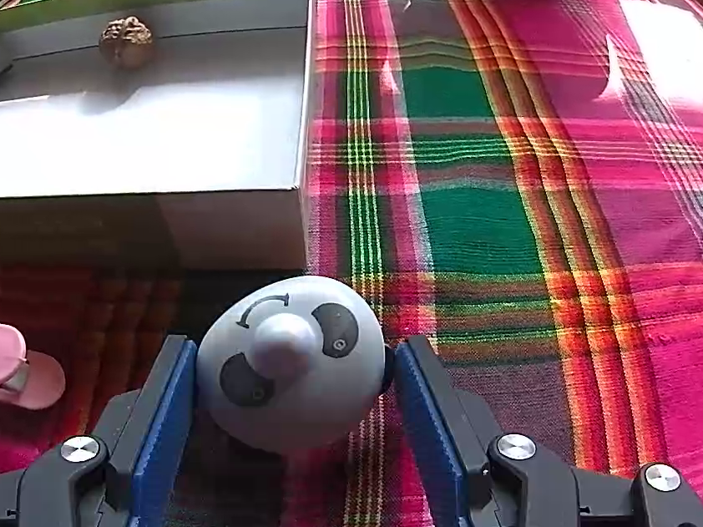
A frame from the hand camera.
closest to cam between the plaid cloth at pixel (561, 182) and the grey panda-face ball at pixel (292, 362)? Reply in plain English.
Depth-wise, of the plaid cloth at pixel (561, 182) and the grey panda-face ball at pixel (292, 362), the nearer is the grey panda-face ball.
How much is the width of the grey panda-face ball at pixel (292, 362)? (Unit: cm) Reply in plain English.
The breadth of the grey panda-face ball at pixel (292, 362) is about 4.5 cm.
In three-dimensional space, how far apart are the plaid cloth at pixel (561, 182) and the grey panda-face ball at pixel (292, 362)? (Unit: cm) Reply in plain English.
The vector from the plaid cloth at pixel (561, 182) to the grey panda-face ball at pixel (292, 362) has a length of 12.6 cm.
